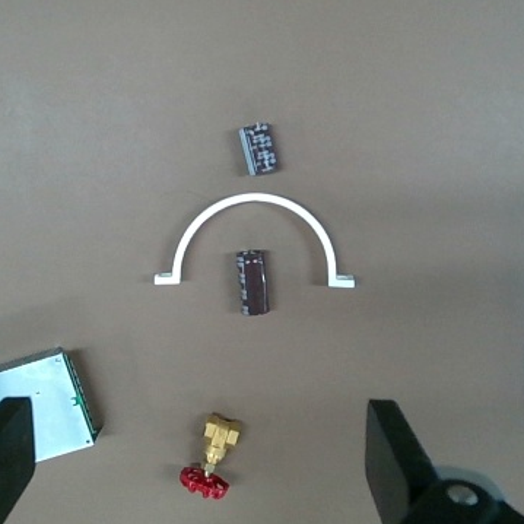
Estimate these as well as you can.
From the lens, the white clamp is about 0.56 m away.
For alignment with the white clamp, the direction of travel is left.
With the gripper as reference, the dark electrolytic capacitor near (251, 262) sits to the right.
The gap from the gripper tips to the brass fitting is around 0.44 m.
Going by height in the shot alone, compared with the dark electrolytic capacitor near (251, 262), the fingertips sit lower.
